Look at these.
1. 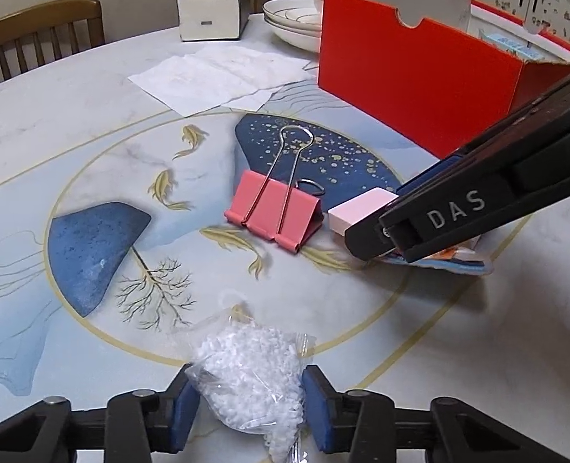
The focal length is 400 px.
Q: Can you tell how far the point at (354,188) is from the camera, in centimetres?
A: 28.0 cm
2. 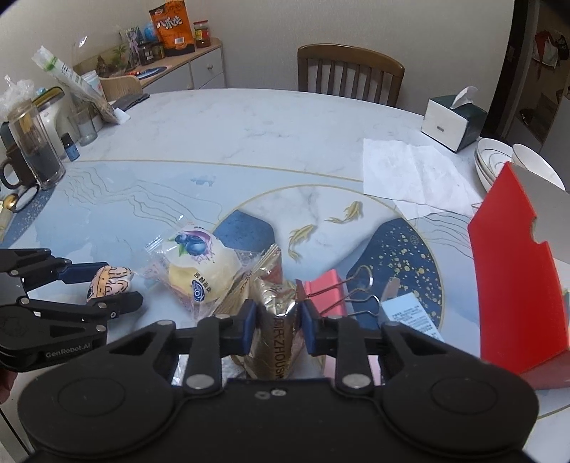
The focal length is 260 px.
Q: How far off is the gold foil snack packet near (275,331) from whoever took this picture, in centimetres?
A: 12.6 cm
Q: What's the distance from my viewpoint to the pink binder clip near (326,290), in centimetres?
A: 21.1 cm
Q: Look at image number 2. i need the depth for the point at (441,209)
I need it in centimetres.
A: 29.6 cm
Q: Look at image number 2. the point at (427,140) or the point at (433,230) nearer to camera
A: The point at (433,230)
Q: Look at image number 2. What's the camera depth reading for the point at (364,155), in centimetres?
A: 36.2 cm
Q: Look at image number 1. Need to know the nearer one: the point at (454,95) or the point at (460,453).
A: The point at (460,453)
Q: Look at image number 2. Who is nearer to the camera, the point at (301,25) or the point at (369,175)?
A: The point at (369,175)
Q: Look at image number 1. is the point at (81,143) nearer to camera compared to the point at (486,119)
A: No
